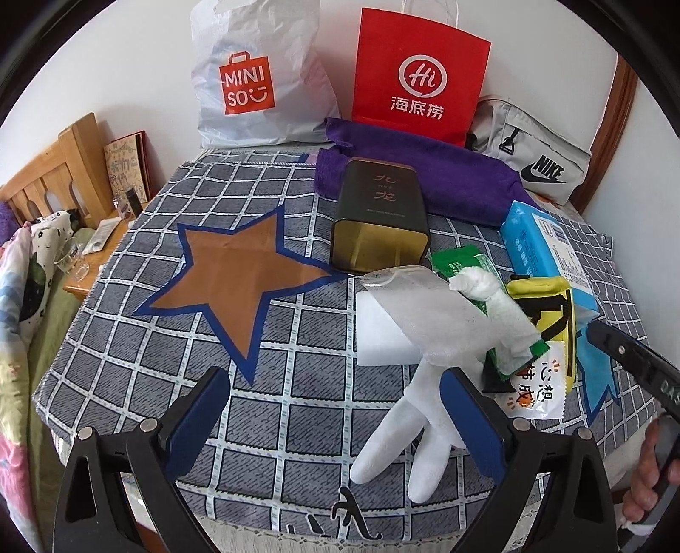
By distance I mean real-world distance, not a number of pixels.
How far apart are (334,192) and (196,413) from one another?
27.8cm

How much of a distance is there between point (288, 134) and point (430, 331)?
1.240 feet

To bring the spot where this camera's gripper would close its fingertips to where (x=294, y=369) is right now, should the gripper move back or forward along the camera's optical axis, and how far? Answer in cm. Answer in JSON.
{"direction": "forward", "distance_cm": 5.1}

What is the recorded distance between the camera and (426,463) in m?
0.134

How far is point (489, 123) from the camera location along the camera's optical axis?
371mm

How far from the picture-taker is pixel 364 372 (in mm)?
184

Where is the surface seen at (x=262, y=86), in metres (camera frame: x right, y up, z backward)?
(-0.106, 0.302, -0.276)

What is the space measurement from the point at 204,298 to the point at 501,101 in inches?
23.19

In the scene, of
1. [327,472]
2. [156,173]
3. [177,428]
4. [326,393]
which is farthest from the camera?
[156,173]

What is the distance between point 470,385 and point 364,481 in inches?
3.99

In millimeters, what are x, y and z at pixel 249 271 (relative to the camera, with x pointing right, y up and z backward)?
(-79, 22, -229)

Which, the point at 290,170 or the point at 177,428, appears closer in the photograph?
the point at 177,428

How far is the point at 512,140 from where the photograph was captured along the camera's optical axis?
363 mm

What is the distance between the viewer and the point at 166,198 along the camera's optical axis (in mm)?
285

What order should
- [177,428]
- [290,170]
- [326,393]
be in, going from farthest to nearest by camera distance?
1. [290,170]
2. [326,393]
3. [177,428]

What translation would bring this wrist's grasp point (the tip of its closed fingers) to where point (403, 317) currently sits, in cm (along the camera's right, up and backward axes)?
(4.1, 2.2, -2.2)

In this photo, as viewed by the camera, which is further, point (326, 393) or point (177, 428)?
point (326, 393)

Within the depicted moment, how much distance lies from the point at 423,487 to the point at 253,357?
0.493ft

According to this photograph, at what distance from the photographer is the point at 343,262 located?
0.761 feet

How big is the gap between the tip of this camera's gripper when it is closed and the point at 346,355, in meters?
0.062

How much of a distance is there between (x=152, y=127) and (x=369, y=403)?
0.786 meters

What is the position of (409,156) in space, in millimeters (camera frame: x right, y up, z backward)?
(128, 241, -395)

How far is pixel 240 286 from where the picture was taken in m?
0.220

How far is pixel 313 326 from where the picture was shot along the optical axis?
20.3cm

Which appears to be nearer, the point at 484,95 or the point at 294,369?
the point at 294,369

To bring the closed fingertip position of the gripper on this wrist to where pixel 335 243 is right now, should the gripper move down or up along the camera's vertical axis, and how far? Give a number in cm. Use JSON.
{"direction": "up", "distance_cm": 7.8}

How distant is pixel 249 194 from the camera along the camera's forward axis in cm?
30.4
